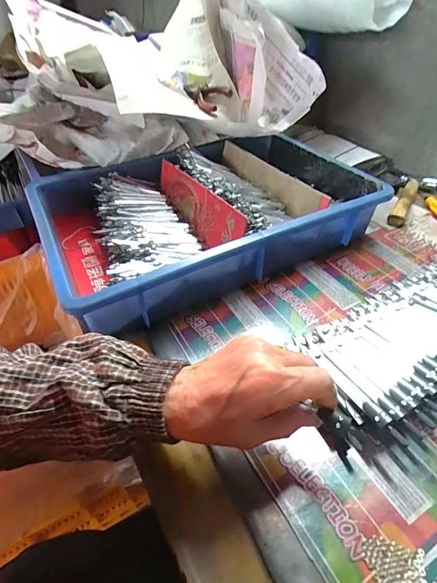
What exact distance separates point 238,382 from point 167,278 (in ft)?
0.517

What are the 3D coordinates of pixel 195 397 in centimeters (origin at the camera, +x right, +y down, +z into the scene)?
(-1.5, 6.9, 21.8)

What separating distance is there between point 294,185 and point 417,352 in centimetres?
26.4

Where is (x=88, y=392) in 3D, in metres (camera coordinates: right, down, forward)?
(-0.087, 0.068, 0.225)

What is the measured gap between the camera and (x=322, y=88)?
1.567 feet

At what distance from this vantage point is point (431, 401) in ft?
0.914

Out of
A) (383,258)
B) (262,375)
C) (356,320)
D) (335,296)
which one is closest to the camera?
(262,375)

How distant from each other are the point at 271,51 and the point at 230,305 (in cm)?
37.9

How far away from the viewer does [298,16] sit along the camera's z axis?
549 mm

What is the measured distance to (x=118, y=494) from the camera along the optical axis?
28.61 inches

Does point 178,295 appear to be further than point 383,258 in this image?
No

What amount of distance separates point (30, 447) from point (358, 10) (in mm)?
672

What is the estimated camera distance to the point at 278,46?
1.639 ft

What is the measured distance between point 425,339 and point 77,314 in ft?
1.093

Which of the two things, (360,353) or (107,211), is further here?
(107,211)

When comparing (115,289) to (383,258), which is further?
(383,258)

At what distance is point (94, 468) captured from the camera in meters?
0.597

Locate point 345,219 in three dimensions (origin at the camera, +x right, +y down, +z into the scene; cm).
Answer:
(16.1, -9.1, 42.6)

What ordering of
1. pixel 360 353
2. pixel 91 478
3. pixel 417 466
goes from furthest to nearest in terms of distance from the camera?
1. pixel 91 478
2. pixel 360 353
3. pixel 417 466

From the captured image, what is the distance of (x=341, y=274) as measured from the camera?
43.9 cm

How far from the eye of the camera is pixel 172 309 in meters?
0.389

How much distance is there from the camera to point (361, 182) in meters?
0.471

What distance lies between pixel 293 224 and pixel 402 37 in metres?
0.430
